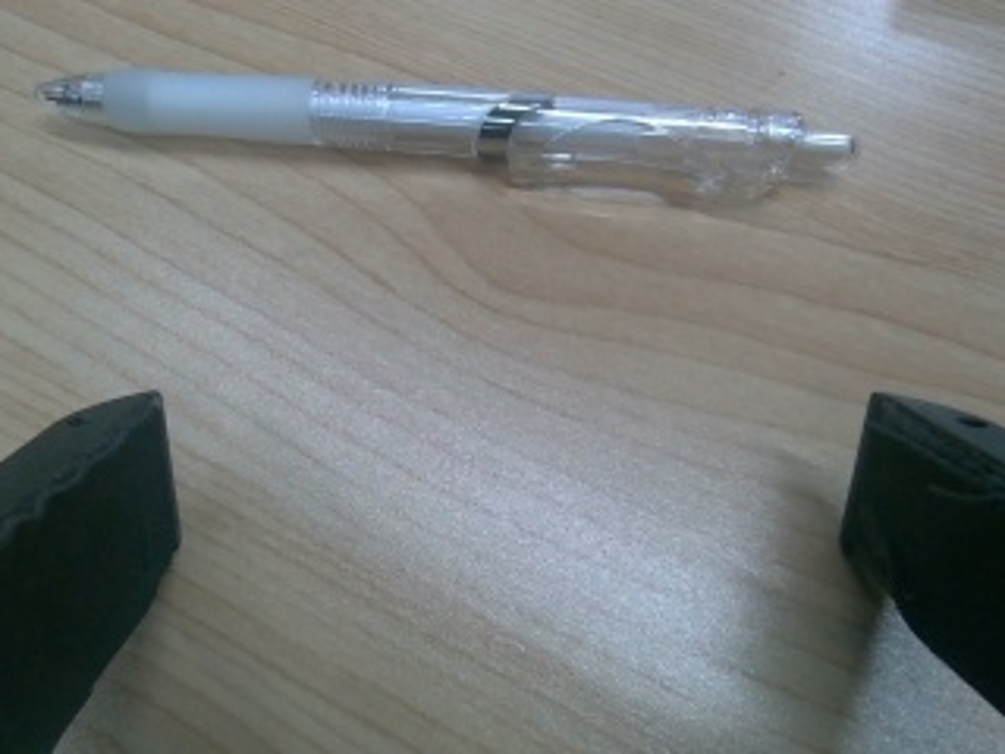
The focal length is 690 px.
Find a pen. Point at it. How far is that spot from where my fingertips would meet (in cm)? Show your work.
Where the fingertips would meet: pixel (501, 416), depth ≈ 11.2 cm
Pen: pixel (654, 149), depth ≈ 12.0 cm
Forward = object depth - fingertip depth = 12.0 - 11.2 = 0.8 cm
Right of the fingertips ≈ 2.8 cm
Down from the fingertips ≈ -4.7 cm
Total distance = √(forward² + right² + down²) = √(0.8² + 2.8² + (-4.7)²) = 5.5 cm
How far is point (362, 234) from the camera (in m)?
0.121
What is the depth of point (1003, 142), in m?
0.130
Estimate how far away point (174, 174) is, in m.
0.127
